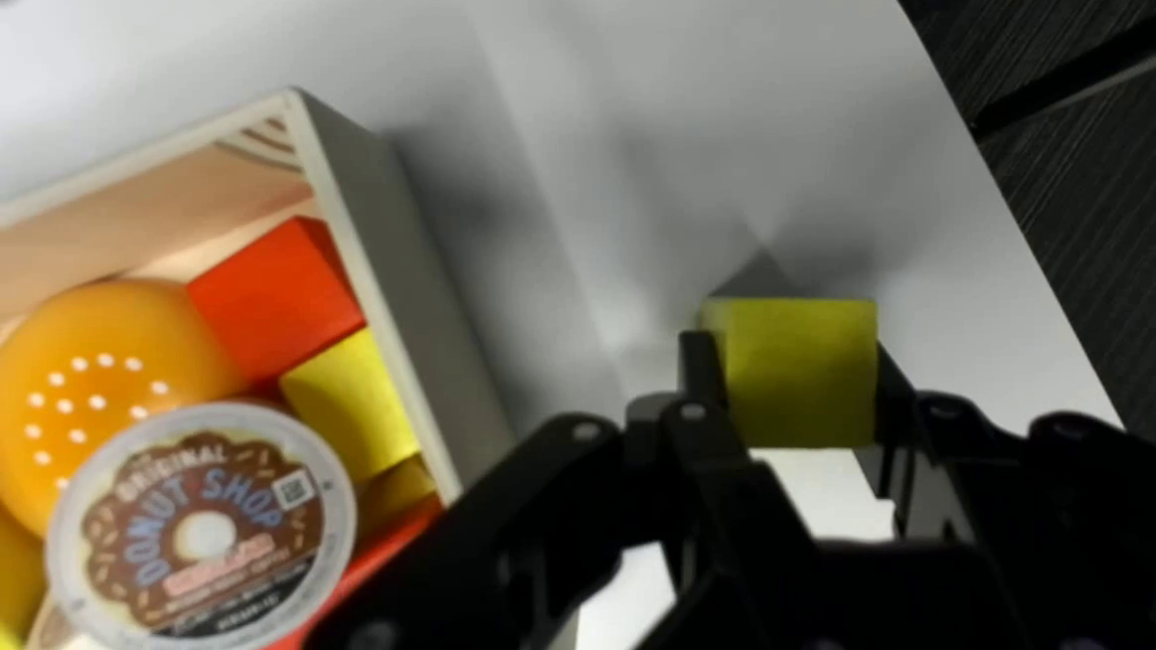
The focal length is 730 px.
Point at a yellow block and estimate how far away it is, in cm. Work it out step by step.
Pixel: (338, 391)
Endpoints: (321, 353), (384, 470)
Apparent size = sqrt((384 - 321)**2 + (470 - 353)**2) = 133 px
True size ~ 3.1 cm
Depth = focal length * true size / apparent size = 730 * 3.1 / 133 = 17.0 cm
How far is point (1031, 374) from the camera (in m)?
0.202
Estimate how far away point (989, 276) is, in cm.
20.2
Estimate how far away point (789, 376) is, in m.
0.144
